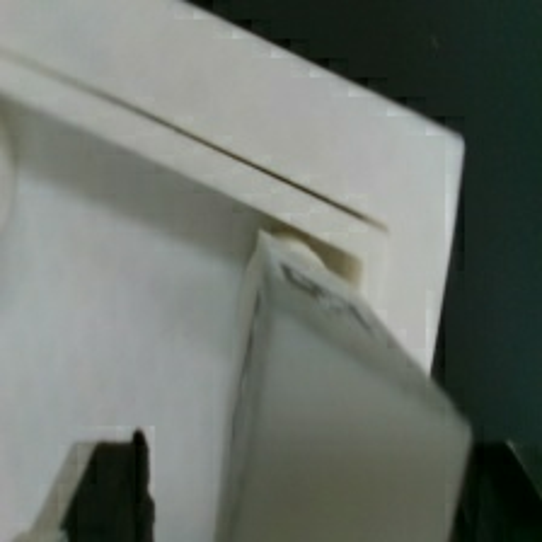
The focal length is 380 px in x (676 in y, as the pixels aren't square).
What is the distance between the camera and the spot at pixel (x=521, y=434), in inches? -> 6.2 inches from the camera.
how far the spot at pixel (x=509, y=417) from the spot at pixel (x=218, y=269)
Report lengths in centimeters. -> 12.3 centimeters
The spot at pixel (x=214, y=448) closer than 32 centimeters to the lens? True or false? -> True.
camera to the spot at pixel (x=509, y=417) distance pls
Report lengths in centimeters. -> Maybe 15.7 centimeters.
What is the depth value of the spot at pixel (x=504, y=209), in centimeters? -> The depth is 15.0 centimeters.
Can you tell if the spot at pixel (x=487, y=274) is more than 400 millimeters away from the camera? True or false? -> False.
